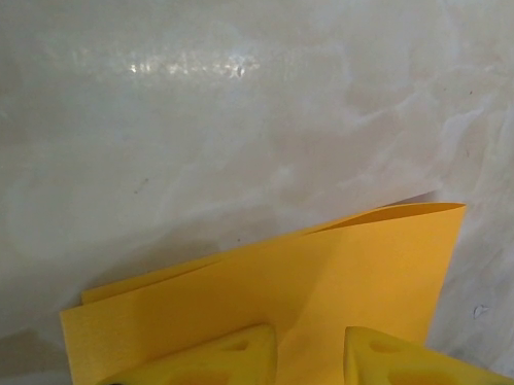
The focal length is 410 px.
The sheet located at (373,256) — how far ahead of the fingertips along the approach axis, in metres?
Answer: 0.020 metres.
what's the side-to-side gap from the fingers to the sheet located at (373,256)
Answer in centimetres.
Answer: Right by 1.7 centimetres.
